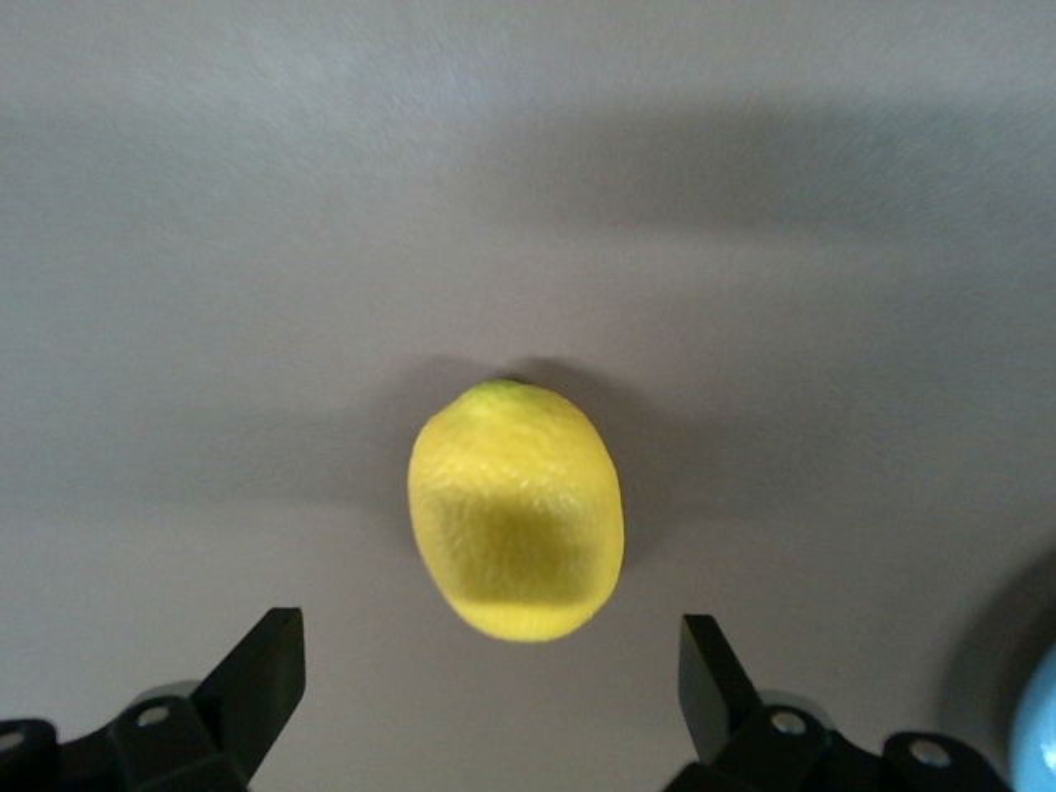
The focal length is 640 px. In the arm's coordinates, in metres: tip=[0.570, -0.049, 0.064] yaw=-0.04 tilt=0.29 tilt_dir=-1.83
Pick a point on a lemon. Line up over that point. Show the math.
Lemon: at (518, 510)
Where the gripper would land: (497, 617)
Gap right in the image ≈ 0.007 m
Gap up in the image ≈ 0.034 m
Image right, in the arm's axes = (cos(yaw), sin(yaw)) = (cos(-0.04), sin(-0.04)) = (0.999, -0.040)
Image up, in the arm's axes = (-sin(yaw), cos(yaw)) = (0.040, 0.999)
Move = gap right · image right + gap up · image up = 0.007 · (0.999, -0.040) + 0.034 · (0.040, 0.999) = (0.008, 0.034) m
New position = tip + move = (0.570, -0.049) + (0.008, 0.034) = (0.578, -0.015) m
Length of the move = √(0.008² + 0.034²) = 0.035 m
Lined up before moving (within 0.02 m)? 0.035 ≥ 0.02, so no
